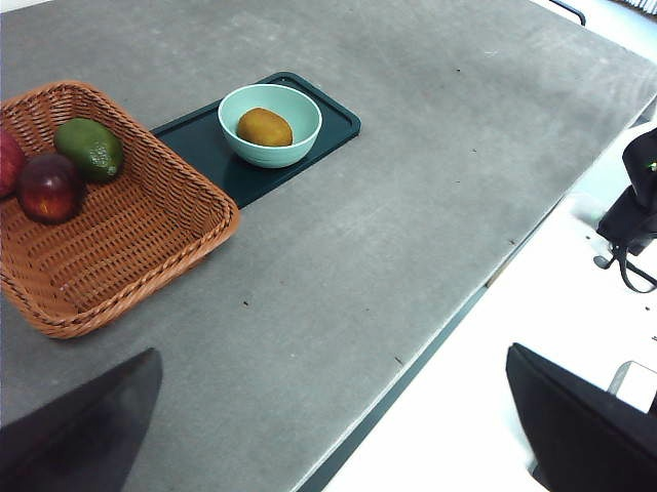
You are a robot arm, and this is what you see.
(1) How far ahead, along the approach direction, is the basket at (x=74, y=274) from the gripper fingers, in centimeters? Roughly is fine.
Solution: about 30 centimeters
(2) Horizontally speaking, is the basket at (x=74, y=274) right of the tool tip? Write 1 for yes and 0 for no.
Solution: 0
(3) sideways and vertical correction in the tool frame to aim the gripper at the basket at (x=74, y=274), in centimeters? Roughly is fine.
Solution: left: 25 centimeters, down: 11 centimeters
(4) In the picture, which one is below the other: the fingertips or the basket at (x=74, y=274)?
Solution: the fingertips
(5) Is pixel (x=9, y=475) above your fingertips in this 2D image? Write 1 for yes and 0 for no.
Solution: 0
